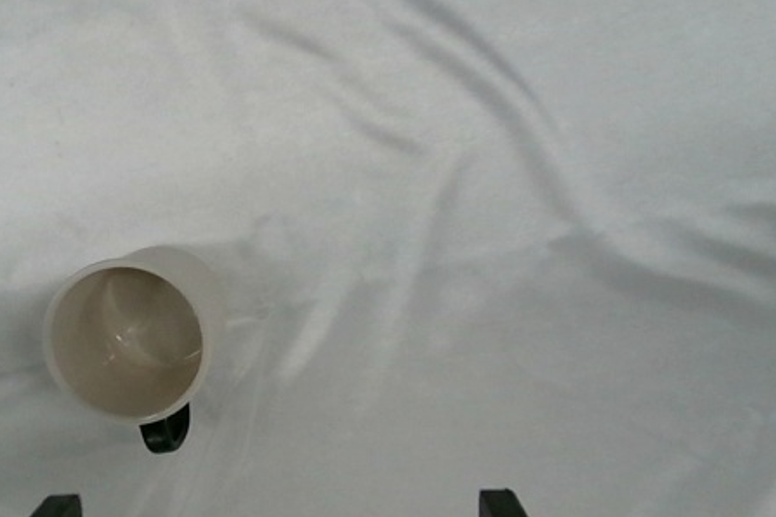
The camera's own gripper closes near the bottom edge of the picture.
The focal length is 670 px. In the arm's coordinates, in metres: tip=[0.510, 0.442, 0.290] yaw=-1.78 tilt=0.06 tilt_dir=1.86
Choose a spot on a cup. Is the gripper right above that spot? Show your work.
Cup: at (134, 325)
Where the gripper would land: (332, 283)
Gap right in the picture ≈ -0.132 m
Gap up in the picture ≈ -0.026 m
Picture right, in the arm's axes = (cos(yaw), sin(yaw)) = (cos(-1.78), sin(-1.78)) = (-0.208, -0.978)
Picture up, in the arm's axes = (-sin(yaw), cos(yaw)) = (0.978, -0.208)
Move = gap right * picture right + gap up * picture up = -0.132 * (-0.208, -0.978) + (-0.026) * (0.978, -0.208) = (0.002, 0.135) m
Goal = tip + move = (0.510, 0.442) + (0.002, 0.135) = (0.512, 0.577) m
Length of the move = sqrt(0.002^2 + 0.135^2) = 0.135 m
Lined up (within 0.02 m)? 0.135 >= 0.02, so no
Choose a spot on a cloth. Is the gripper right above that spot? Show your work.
Cloth: at (504, 117)
Where the gripper would land: (332, 283)
Gap right in the picture ≈ 0.112 m
Gap up in the picture ≈ 0.109 m
Picture right, in the arm's axes = (cos(yaw), sin(yaw)) = (cos(-1.78), sin(-1.78)) = (-0.208, -0.978)
Picture up, in the arm's axes = (-sin(yaw), cos(yaw)) = (0.978, -0.208)
Move = gap right * picture right + gap up * picture up = 0.112 * (-0.208, -0.978) + 0.109 * (0.978, -0.208) = (0.083, -0.132) m
Goal = tip + move = (0.510, 0.442) + (0.083, -0.132) = (0.593, 0.310) m
Length of the move = sqrt(0.083^2 + (-0.132)^2) = 0.156 m
Lined up (within 0.02 m)? 0.156 >= 0.02, so no
